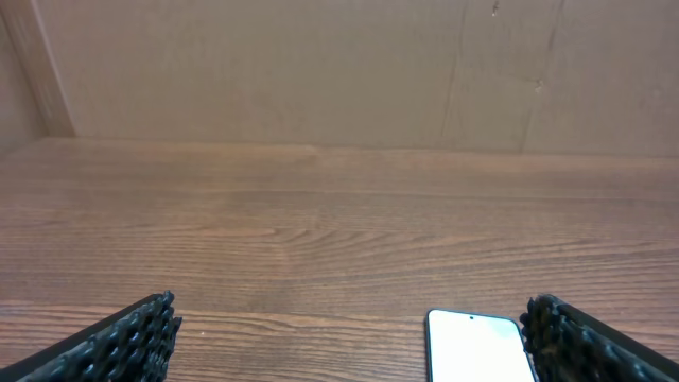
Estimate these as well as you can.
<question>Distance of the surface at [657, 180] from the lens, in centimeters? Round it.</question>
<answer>About 53 cm.</answer>
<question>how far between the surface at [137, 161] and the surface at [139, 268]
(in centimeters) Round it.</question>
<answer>About 28 cm.</answer>
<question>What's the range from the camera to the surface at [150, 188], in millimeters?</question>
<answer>About 479 mm.</answer>
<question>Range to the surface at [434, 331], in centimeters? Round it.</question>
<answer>About 28 cm.</answer>
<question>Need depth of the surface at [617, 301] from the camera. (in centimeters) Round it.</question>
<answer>About 32 cm.</answer>
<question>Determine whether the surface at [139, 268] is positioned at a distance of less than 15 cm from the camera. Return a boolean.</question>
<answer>False</answer>
